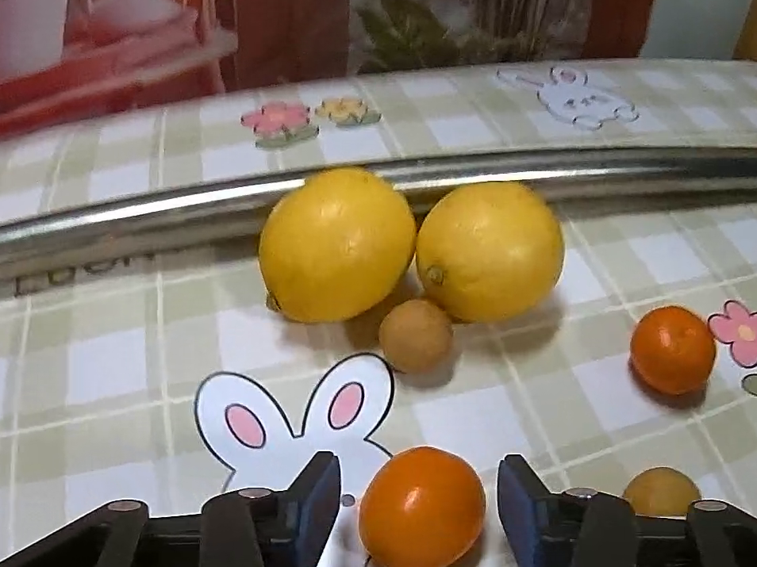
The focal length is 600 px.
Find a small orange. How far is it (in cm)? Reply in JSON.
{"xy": [420, 522], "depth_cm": 15.9}
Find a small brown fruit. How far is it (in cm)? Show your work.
Location: (416, 335)
Edge pixels: (383, 353), (449, 320)
Apparent size = √((449 - 383)² + (353 - 320)²) = 74 px
Real size ≈ 2.7 cm
Distance = focal length × real size / apparent size = 600 × 2.7 / 74 = 21.9 cm
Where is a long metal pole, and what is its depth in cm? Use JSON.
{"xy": [159, 220], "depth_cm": 23.7}
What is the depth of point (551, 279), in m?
0.22
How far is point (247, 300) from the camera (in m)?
0.24
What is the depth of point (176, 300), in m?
0.24
